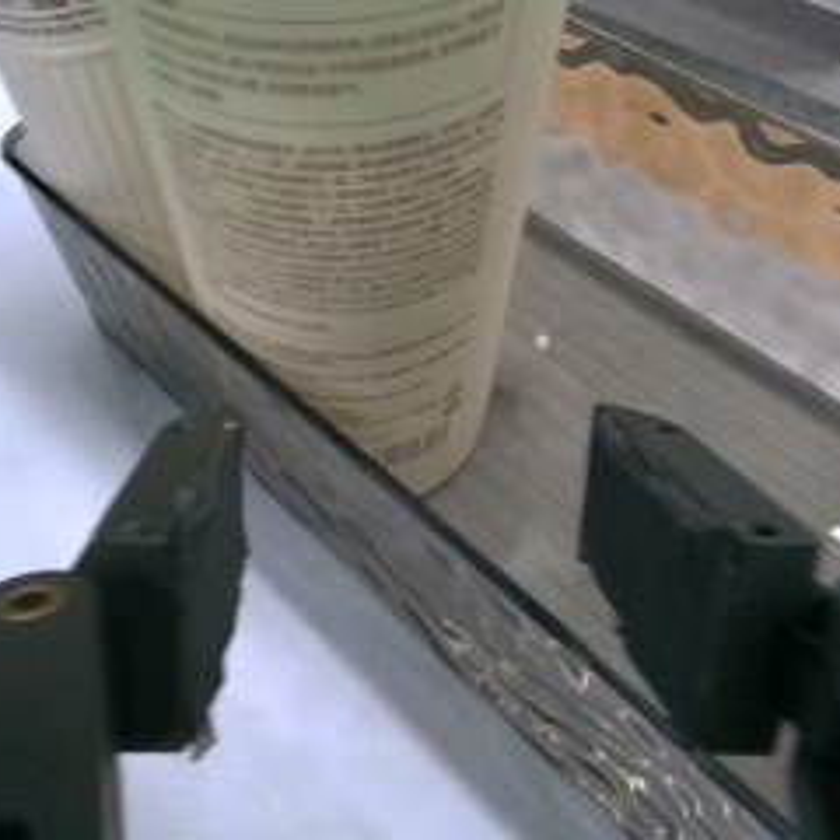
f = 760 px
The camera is 20.6 cm above the work surface.
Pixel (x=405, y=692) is 0.0 cm above the work surface.
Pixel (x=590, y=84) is 6.0 cm above the work surface.
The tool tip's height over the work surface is 10.6 cm.
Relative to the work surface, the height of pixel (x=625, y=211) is 2.2 cm.
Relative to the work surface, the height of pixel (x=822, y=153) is 7.1 cm.
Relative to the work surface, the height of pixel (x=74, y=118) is 10.2 cm.
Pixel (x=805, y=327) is 1.7 cm above the work surface.
